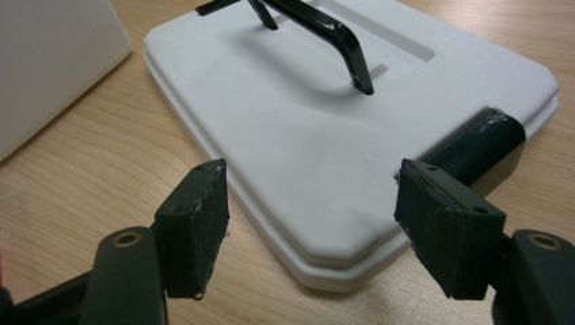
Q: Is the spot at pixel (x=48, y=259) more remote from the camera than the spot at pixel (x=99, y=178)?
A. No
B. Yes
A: A
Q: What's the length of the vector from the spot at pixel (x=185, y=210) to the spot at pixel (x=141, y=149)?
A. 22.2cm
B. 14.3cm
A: B
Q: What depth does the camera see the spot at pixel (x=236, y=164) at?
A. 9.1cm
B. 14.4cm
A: B
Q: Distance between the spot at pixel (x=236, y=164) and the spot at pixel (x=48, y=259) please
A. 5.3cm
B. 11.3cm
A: B
